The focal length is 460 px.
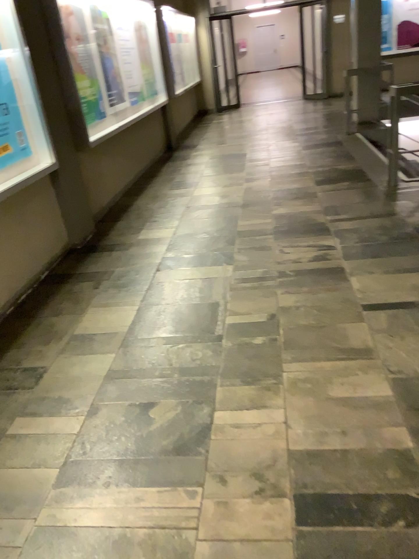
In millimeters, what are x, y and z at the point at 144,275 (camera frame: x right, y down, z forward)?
(-472, 13, 3381)

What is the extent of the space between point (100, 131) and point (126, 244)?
137cm

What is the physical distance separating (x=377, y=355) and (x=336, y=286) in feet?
2.40

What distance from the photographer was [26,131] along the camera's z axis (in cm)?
330

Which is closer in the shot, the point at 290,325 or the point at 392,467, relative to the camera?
the point at 392,467

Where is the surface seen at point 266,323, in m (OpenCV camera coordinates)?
(0.32, 0.28, 2.58)

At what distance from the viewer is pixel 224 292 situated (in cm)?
297

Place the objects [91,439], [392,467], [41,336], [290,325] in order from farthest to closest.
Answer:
[41,336], [290,325], [91,439], [392,467]

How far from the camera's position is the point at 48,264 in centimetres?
367

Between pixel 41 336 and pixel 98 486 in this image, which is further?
pixel 41 336

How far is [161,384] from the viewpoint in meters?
2.20

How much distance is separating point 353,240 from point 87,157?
2.62 meters

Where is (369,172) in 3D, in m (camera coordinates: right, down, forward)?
(1.64, -1.03, 4.73)

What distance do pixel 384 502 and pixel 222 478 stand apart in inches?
21.4

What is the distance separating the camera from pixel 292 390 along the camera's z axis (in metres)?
2.04

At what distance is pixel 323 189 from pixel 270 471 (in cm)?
352

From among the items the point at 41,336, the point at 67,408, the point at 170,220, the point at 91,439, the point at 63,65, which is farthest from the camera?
the point at 170,220

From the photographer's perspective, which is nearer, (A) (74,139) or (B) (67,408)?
(B) (67,408)

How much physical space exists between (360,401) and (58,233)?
283cm

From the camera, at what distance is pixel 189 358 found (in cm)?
237

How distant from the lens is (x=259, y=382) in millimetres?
2127

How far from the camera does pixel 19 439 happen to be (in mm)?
1987

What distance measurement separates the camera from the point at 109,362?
2.43 metres
